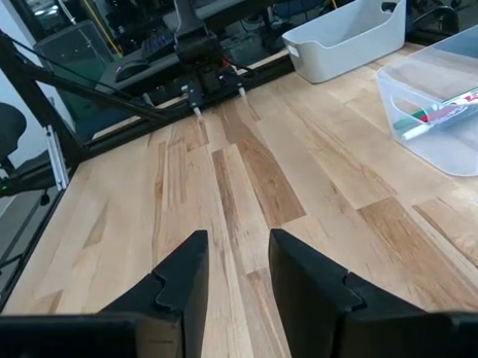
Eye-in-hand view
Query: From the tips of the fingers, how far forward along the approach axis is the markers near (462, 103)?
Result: approximately 293 millimeters
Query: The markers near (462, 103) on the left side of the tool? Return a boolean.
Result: false
